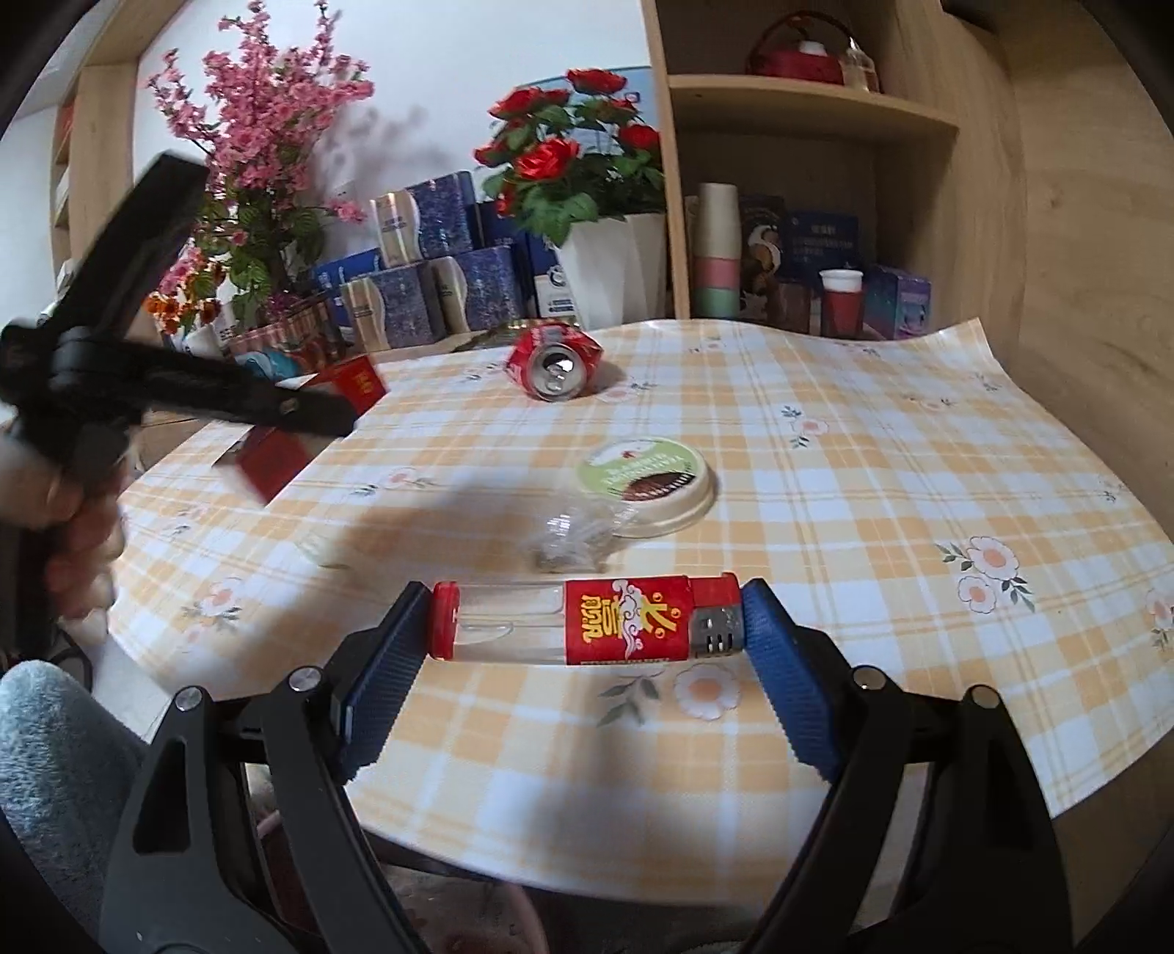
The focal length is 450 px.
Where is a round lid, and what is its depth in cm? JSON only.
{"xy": [662, 478], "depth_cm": 25.6}
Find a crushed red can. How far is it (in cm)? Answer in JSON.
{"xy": [552, 362], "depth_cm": 39.8}
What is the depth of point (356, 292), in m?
0.809
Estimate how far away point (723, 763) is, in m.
0.130
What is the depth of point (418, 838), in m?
0.111
